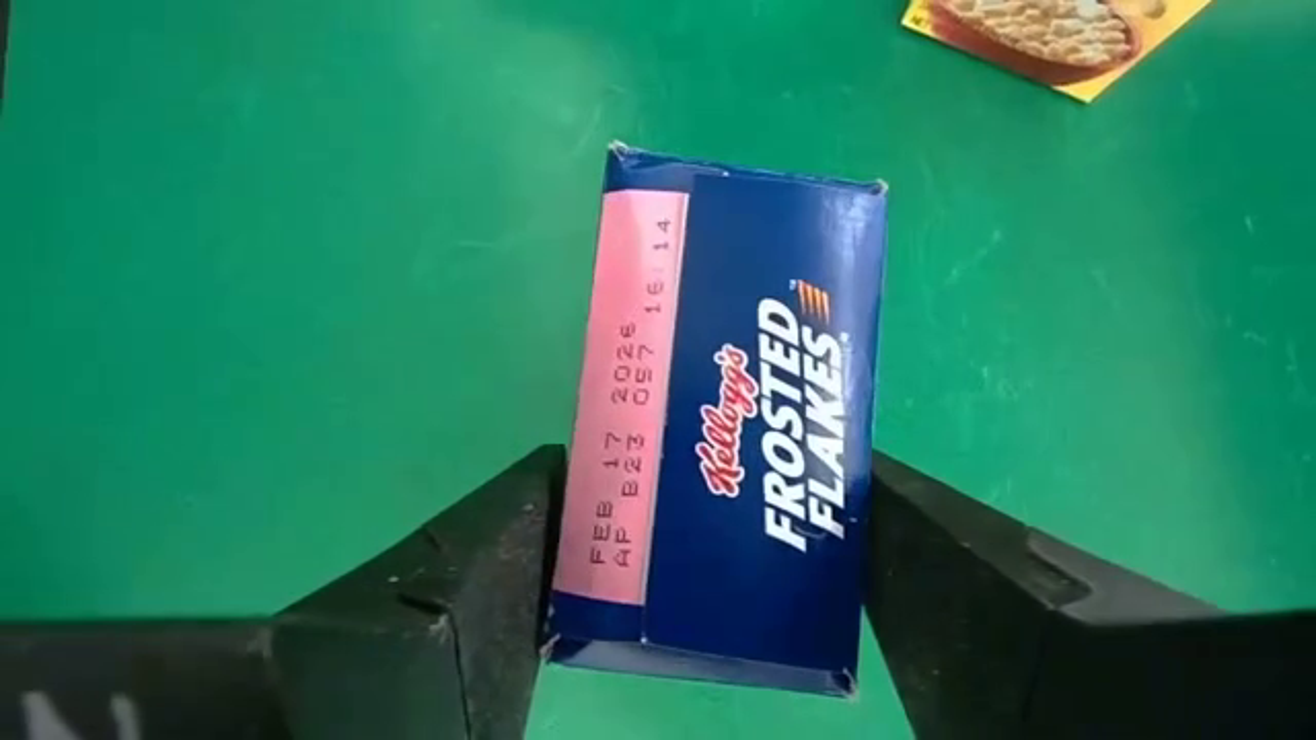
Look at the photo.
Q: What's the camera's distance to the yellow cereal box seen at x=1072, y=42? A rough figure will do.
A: The yellow cereal box seen at x=1072, y=42 sits about 21 cm away.
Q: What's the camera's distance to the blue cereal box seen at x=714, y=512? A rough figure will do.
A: The blue cereal box seen at x=714, y=512 sits about 8 cm away.
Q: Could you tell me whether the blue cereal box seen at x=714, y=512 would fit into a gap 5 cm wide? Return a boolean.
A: True
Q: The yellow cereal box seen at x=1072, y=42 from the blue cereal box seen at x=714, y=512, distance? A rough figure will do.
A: About 22 cm apart.
